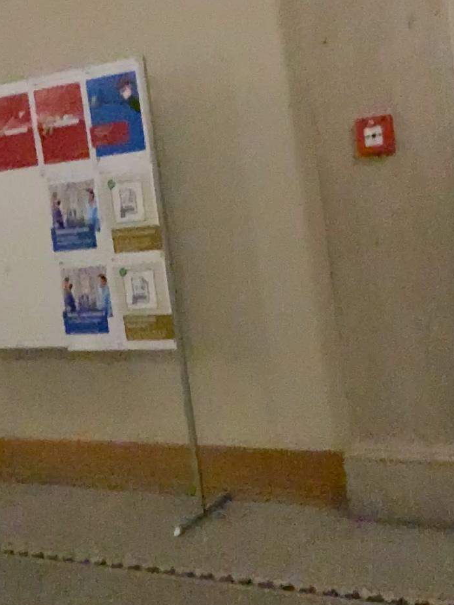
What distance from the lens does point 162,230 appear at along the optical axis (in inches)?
173

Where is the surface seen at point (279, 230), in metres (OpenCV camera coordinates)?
(0.21, -0.30, 4.26)

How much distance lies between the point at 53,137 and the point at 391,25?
1.55 m

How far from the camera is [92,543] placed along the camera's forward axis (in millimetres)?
4247

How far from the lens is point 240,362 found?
4495mm

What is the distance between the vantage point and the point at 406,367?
3959mm

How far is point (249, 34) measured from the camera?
416 centimetres

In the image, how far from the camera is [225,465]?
4.61m

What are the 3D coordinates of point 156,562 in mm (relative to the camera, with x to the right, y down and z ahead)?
(-265, 977, 3966)

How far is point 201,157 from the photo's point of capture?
14.4 ft

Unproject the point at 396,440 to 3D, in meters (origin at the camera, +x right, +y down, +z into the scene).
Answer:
(0.65, 0.53, 4.03)

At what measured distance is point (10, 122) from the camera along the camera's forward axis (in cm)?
454

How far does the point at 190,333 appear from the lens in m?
4.60
